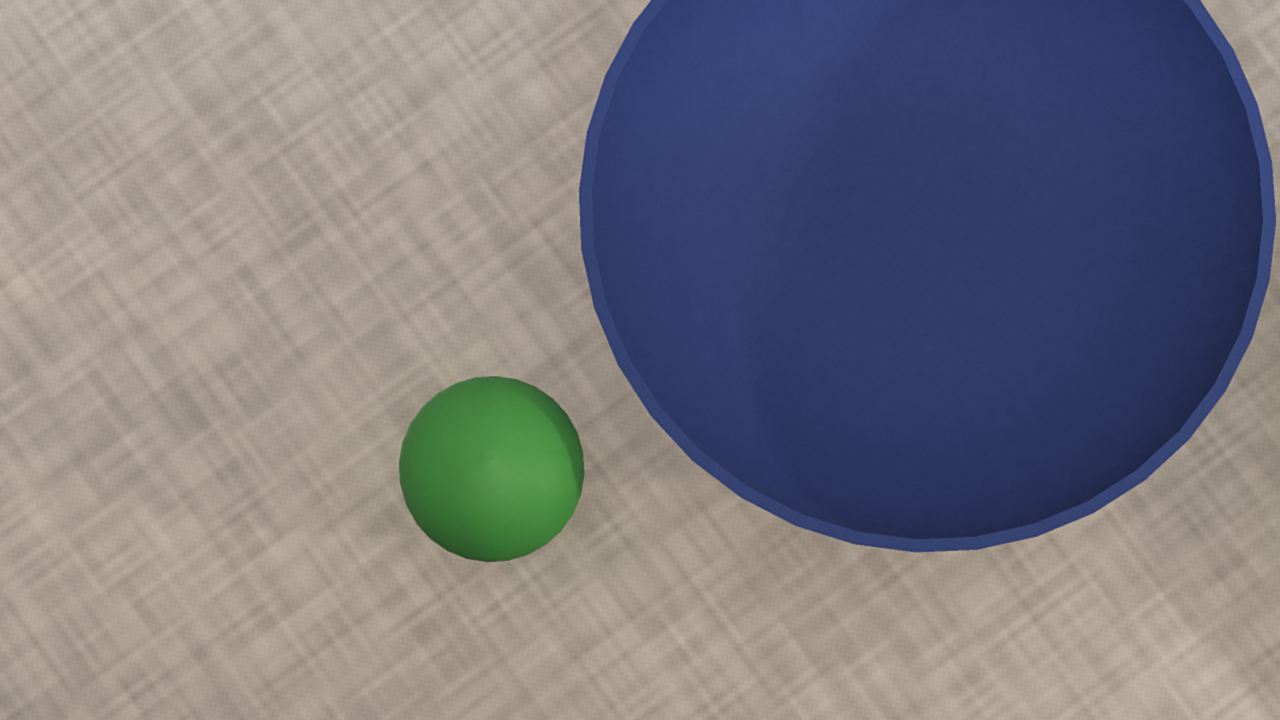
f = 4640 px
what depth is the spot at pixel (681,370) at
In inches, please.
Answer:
42.2 in.
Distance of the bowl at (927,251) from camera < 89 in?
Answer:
Yes.
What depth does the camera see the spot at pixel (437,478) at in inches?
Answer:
41.4 in.
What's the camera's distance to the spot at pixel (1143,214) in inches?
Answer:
42.9 in.
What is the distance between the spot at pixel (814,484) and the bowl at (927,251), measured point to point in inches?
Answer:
2.6 in.
